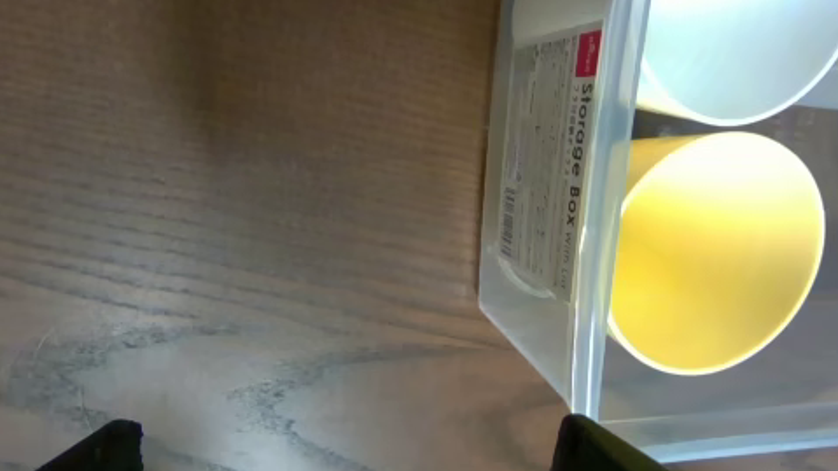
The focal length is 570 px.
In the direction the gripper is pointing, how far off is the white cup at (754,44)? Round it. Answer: 10 centimeters
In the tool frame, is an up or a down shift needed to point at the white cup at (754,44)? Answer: Up
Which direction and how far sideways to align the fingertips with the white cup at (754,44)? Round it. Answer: Right by 12 centimeters
